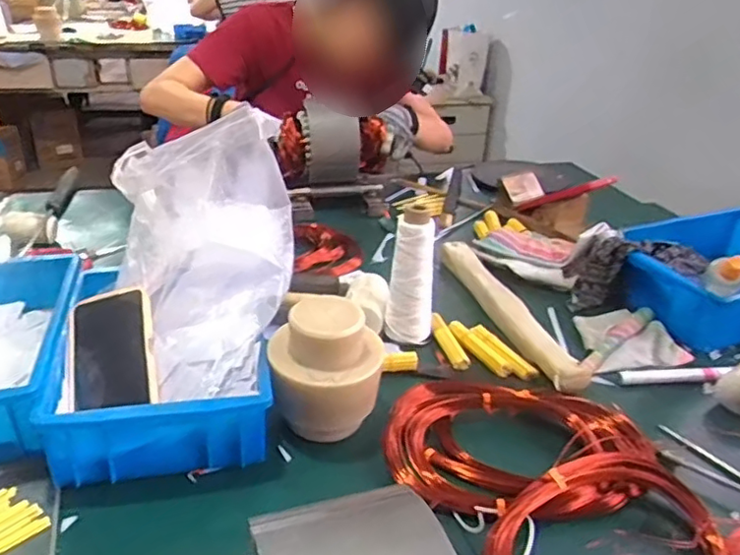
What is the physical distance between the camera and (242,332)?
0.61 meters

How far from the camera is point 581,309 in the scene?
0.86 meters

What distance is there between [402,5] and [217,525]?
104.4 centimetres

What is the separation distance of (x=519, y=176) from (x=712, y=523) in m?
0.80

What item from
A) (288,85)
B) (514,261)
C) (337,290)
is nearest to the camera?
(337,290)

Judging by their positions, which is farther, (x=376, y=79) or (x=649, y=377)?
(x=376, y=79)

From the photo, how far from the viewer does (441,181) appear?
4.280 ft

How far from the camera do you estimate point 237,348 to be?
0.60 metres

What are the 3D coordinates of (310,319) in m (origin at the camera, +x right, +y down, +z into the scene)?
(-0.056, 0.039, 0.567)

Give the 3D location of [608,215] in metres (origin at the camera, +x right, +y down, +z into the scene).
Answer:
(0.529, -0.140, 1.378)

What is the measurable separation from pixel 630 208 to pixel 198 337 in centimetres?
106.6

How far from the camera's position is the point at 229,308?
0.62 meters

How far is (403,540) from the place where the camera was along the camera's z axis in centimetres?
29.2

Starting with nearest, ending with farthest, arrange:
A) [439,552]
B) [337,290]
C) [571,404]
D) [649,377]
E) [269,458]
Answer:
[439,552] < [269,458] < [571,404] < [649,377] < [337,290]

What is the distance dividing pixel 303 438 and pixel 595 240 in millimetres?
536

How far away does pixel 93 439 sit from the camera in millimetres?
514

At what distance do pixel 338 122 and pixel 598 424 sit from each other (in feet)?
2.15

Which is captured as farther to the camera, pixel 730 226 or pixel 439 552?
pixel 730 226

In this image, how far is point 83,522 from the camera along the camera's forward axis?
50.5cm

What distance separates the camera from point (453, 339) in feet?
2.50

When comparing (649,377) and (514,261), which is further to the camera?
(514,261)

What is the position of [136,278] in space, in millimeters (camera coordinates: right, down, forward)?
(-254, 1, 649)

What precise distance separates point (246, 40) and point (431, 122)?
16.58 inches
